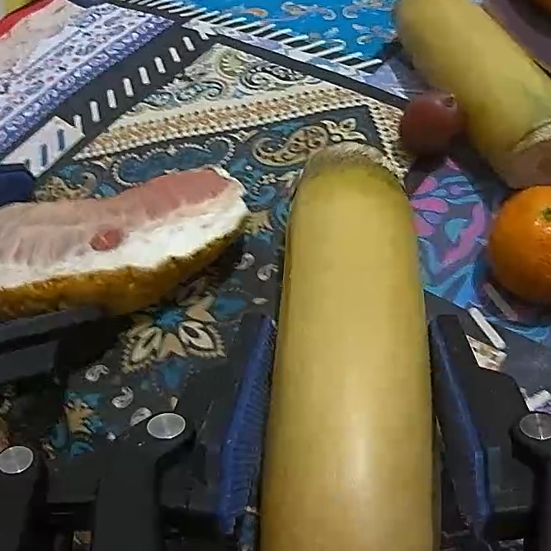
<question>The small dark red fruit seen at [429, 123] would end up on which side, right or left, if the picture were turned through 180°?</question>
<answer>left</answer>
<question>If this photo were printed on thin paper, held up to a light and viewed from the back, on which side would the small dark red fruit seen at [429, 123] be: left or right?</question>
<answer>left</answer>
